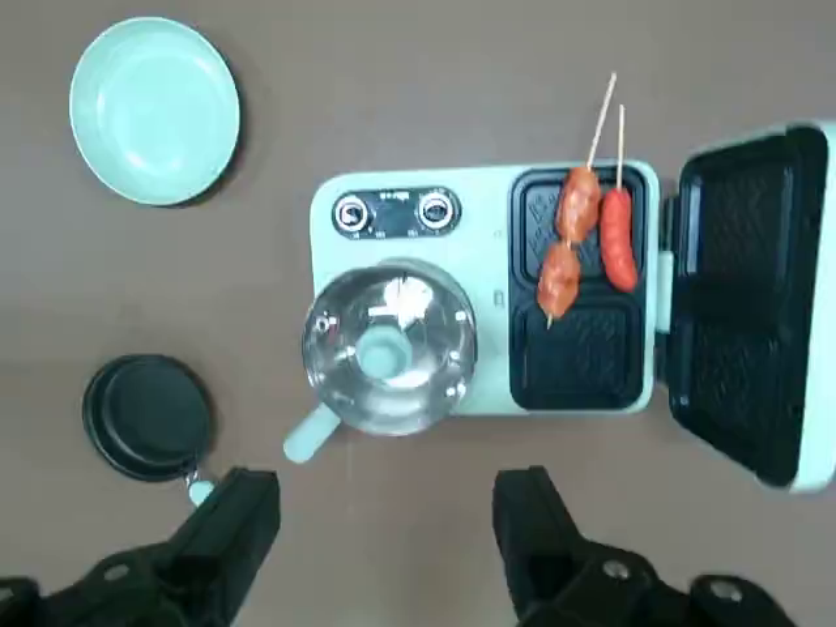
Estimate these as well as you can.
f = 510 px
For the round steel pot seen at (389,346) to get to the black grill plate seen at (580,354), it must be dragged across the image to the right.
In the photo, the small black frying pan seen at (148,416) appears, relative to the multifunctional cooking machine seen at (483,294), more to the left.
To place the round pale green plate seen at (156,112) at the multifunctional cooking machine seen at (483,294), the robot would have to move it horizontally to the right in the image.
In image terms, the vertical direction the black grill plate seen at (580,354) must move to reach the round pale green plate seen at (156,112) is up.
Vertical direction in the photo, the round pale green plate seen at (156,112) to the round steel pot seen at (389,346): down.
